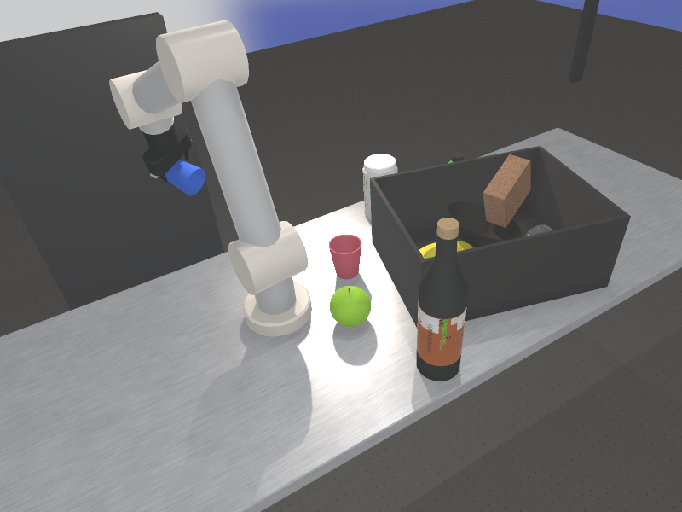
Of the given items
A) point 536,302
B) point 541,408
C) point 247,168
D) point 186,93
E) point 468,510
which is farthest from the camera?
point 541,408

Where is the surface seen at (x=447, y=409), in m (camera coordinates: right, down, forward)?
(0.369, 0.527, 1.791)

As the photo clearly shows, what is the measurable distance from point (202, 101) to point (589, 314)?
799 millimetres

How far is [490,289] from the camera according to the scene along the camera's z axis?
959 millimetres

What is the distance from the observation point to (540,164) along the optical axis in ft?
3.839

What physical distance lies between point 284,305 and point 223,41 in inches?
18.49

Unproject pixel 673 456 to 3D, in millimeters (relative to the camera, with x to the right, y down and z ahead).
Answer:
(1024, 619, 1603)

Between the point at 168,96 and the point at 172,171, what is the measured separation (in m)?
0.379

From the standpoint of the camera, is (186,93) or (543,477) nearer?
(186,93)

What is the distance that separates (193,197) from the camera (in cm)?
212.9

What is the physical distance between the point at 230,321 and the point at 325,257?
26.5cm

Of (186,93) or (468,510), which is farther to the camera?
(468,510)

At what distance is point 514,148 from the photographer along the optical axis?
5.000 ft

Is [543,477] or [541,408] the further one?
[541,408]

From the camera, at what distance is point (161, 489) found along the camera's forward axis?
769 mm

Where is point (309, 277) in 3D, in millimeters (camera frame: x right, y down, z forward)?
(-69, 47, 1126)

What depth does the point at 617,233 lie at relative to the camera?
0.955 metres

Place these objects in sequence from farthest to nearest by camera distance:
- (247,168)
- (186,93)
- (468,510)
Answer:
(468,510) → (247,168) → (186,93)

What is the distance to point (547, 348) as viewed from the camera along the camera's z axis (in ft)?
6.464

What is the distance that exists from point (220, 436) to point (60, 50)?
4.631 ft

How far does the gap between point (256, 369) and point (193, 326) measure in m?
0.182

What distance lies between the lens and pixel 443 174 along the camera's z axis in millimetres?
1139

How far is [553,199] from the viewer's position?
1.147m
